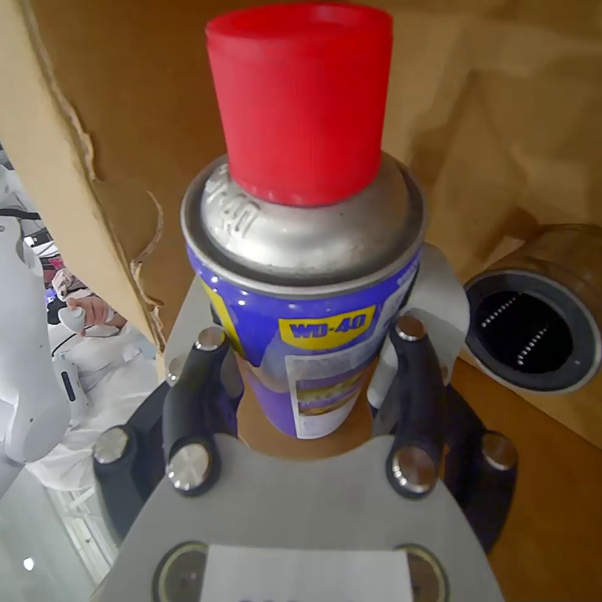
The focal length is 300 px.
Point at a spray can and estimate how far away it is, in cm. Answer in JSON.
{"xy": [304, 227], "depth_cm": 6.3}
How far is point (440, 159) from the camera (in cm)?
15.9
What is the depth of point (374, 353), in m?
0.098
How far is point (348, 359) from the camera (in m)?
0.089
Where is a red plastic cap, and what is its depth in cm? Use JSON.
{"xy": [298, 75], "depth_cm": 4.6}
